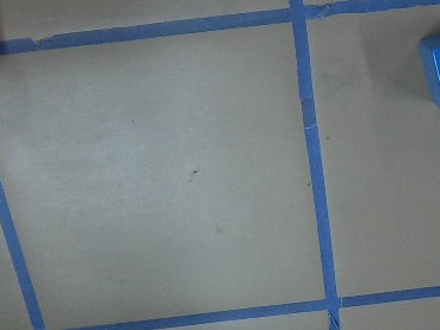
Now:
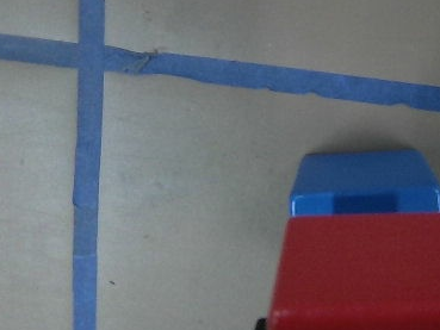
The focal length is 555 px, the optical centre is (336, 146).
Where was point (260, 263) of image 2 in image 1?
[406, 108]
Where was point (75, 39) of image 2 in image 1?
[288, 6]
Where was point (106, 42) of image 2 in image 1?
[304, 3]
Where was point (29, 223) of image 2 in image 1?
[277, 115]
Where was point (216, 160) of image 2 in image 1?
[373, 54]
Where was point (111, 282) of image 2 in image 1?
[327, 138]
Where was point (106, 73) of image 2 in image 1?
[307, 20]
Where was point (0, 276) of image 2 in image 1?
[266, 150]
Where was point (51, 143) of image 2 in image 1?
[283, 66]
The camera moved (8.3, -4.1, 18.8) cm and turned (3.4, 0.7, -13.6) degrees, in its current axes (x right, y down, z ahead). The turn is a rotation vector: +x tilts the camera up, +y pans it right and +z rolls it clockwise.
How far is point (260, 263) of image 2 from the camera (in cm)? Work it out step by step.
In image 1: (406, 108)
Lens distortion: small
Corrected for the turn = (406, 108) rotated by (-3.4, -0.7, 13.6) degrees = (402, 157)
Parallax in x = 402 - 260 = 142 px
Pixels from centre = 402 - 336 = 66 px
Depth = (focal length · move right - pixels from centre · move ahead) / parallax = (555 · 8.3 - 66 · 18.8) / 142 = (4606.5 - 1240.8) / 142 = 3365.7 / 142 = 23.7 cm
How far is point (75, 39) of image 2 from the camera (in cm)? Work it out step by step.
In image 1: (288, 6)
Lens distortion: small
Corrected for the turn = (288, 6) rotated by (-3.4, -0.7, 13.6) degrees = (312, 32)
Parallax in x = 312 - 75 = 237 px
Pixels from centre = 312 - 336 = -24 px
Depth = (focal length · move right - pixels from centre · move ahead) / parallax = (555 · 8.3 - (-24) · 18.8) / 237 = (4606.5 - (-451.2)) / 237 = 5057.7 / 237 = 21.3 cm
